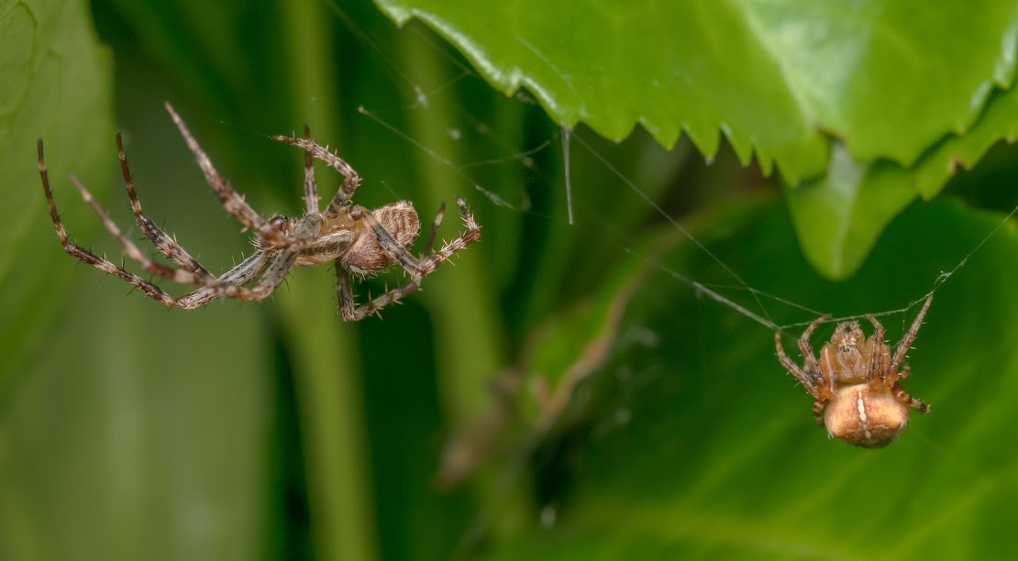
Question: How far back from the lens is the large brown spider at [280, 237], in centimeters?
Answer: 7.8 centimeters

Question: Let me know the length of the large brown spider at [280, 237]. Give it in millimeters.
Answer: 25 millimeters

